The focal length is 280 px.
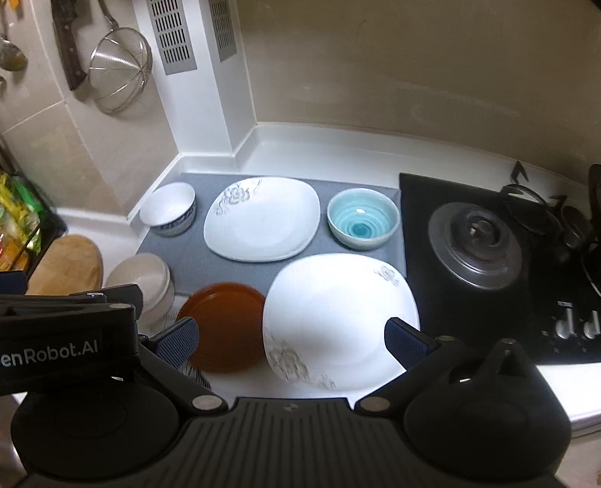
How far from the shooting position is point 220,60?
463 millimetres

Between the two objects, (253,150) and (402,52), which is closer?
(402,52)

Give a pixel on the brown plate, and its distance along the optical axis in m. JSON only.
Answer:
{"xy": [227, 327], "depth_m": 0.392}

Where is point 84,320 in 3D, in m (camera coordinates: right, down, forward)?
(-0.059, 0.021, 0.060)

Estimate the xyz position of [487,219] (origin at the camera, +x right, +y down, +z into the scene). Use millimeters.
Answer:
(355, -48, 456)

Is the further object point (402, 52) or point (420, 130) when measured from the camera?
point (420, 130)

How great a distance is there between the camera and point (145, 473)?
0.100ft

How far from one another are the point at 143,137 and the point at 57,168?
0.205 m

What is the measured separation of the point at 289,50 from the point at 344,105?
0.588ft

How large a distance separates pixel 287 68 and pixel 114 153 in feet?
1.342

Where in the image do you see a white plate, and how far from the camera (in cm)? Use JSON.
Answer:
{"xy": [339, 313], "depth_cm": 40.7}

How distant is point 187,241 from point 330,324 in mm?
304

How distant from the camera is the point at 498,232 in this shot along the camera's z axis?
43.6 centimetres

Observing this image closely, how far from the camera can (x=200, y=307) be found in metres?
0.415

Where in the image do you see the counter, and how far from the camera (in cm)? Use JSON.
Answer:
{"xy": [339, 148], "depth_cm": 67.9}

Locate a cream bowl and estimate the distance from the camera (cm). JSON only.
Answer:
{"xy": [147, 283], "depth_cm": 44.0}

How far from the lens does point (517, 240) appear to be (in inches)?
18.26

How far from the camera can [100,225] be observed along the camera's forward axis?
1.712ft

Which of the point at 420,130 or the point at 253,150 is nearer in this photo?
the point at 420,130

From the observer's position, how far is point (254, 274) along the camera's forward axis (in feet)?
1.501

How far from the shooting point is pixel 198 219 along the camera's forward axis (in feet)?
1.779
